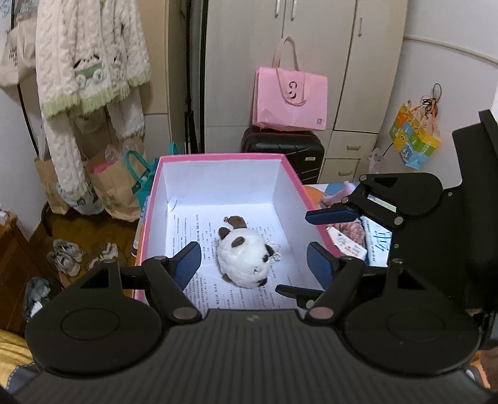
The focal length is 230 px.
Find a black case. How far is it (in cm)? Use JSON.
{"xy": [303, 149], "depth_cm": 95.9}
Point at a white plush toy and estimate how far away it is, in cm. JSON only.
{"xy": [244, 254], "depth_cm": 27.0}
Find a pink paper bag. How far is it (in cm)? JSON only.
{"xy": [289, 98], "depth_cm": 91.4}
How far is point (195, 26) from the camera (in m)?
0.92
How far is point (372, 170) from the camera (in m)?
1.24
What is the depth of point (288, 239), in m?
0.37
